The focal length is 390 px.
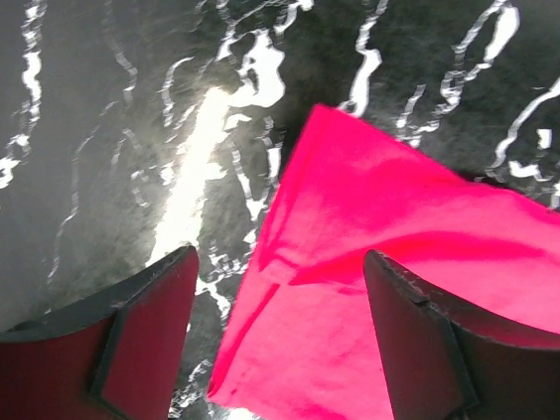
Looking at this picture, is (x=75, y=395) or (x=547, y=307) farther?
(x=547, y=307)

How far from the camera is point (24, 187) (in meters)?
0.24

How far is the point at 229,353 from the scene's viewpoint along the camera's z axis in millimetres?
266

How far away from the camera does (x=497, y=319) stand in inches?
3.33

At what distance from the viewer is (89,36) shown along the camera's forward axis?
8.38 inches

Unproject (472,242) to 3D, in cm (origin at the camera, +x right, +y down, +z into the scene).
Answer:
(11.7, 2.0, 23.2)

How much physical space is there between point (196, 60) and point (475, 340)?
197mm

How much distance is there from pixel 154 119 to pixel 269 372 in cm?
18.3

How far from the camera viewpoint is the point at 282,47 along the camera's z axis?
0.21 metres

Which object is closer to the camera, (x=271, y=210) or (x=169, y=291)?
(x=169, y=291)

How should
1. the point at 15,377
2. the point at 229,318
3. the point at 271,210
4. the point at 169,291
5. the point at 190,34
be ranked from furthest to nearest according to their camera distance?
the point at 229,318 > the point at 271,210 > the point at 190,34 > the point at 169,291 > the point at 15,377

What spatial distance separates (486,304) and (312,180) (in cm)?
13.9

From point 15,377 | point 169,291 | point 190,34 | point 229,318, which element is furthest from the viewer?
point 229,318

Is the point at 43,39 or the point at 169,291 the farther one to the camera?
the point at 43,39

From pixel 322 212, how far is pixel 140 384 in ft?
0.52

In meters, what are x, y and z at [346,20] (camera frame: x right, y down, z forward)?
(0.035, -0.101, 0.204)

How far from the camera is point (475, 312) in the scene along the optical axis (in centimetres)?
8.8

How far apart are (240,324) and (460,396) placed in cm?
20.0

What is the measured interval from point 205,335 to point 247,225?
8.6 cm

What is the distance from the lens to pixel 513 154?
0.22 metres

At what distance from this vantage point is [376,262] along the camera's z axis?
13.6 cm

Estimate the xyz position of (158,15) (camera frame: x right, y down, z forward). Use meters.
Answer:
(-0.065, -0.105, 0.208)

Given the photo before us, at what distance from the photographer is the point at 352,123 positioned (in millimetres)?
216
